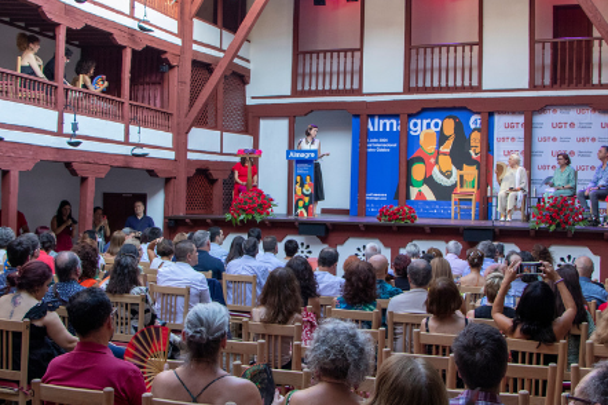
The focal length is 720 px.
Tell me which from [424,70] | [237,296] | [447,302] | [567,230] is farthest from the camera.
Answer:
[424,70]

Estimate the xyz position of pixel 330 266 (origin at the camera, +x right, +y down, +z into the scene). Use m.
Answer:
(0.24, 0.56, 6.38)

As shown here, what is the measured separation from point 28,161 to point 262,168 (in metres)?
6.87

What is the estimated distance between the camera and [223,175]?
1608 cm

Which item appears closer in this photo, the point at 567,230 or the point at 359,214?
the point at 567,230

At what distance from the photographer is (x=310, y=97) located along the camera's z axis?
53.5ft

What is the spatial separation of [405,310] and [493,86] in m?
10.9

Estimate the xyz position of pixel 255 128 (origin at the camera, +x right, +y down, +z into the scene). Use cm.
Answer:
(-114, -173, 1694)

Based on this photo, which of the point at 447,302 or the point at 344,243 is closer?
the point at 447,302

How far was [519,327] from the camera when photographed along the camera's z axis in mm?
3996

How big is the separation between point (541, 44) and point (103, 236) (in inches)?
380

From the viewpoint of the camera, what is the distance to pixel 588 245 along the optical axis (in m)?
10.8

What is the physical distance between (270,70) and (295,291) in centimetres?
1313

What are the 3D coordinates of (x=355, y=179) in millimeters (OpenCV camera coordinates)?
(1176, -518, 16339)

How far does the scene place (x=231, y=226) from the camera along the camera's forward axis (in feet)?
43.1

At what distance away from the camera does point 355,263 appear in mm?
5192

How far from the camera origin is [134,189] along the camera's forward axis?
15586 millimetres

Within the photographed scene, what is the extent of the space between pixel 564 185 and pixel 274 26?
26.7 ft

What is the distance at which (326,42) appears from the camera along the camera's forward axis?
17.2m

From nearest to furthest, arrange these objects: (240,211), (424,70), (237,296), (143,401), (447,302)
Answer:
(143,401)
(447,302)
(237,296)
(240,211)
(424,70)

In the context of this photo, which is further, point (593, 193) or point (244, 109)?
point (244, 109)

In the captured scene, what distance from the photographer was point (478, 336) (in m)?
2.64

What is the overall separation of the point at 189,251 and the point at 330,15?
40.3 ft
